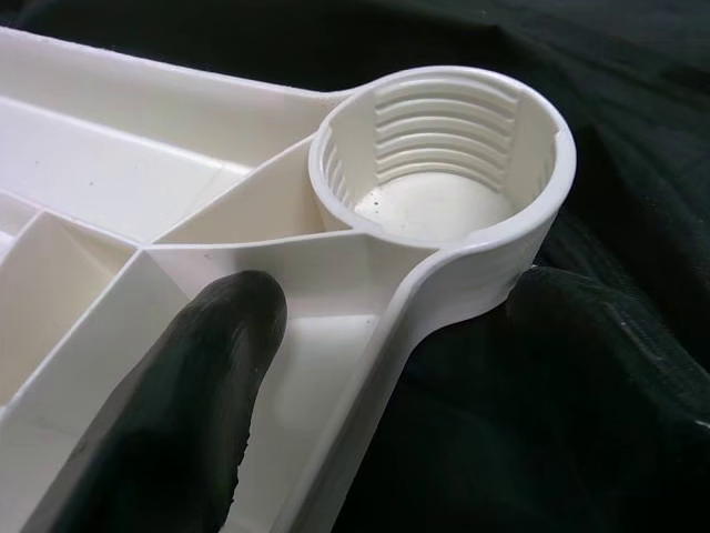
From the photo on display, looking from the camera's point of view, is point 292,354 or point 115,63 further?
point 115,63

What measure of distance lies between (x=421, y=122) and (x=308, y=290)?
54 millimetres

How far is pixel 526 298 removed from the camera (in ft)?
0.275

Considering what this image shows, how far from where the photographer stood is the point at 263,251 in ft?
0.314

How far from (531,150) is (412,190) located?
0.116ft

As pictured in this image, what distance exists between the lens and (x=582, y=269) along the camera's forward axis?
11.0cm

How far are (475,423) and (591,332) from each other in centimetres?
3.8

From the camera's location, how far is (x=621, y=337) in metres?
0.064

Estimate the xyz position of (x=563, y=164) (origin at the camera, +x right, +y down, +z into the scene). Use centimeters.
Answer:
(4.0, -1.9, 9.0)

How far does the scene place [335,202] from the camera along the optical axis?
0.097m

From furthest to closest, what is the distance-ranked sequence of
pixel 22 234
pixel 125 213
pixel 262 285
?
pixel 125 213, pixel 22 234, pixel 262 285

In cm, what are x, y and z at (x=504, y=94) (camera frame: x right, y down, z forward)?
(3.3, -3.9, 10.6)

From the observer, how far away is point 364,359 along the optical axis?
0.076m

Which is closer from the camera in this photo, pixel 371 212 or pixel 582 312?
pixel 582 312

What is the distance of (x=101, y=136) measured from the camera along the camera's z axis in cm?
17.4

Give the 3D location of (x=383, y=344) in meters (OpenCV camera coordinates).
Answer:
(0.003, 0.014, 0.076)

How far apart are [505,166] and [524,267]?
0.038m

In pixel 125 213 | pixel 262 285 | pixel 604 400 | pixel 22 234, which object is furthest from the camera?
pixel 125 213

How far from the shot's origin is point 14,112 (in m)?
0.184

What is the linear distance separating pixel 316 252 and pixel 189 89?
84 mm

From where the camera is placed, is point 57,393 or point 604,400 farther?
point 57,393

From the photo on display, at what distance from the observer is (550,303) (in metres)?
0.079

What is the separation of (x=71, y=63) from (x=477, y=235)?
16.2 centimetres
